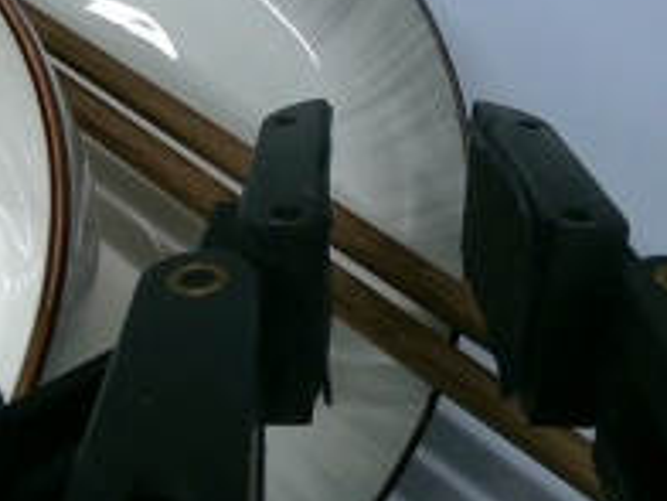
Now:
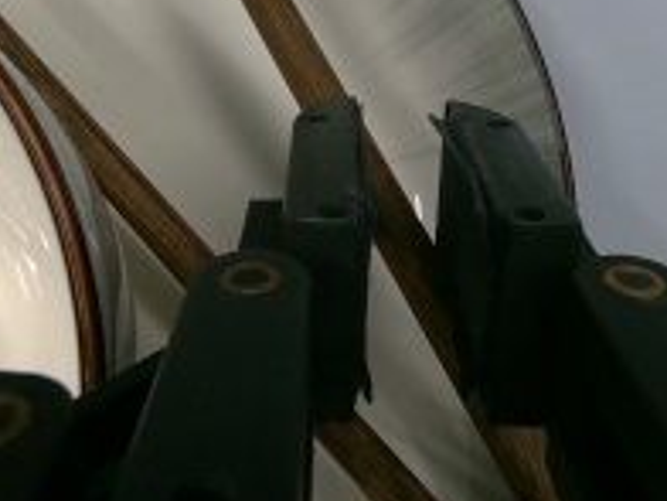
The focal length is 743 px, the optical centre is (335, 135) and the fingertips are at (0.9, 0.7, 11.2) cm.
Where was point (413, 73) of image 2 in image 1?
[345, 86]
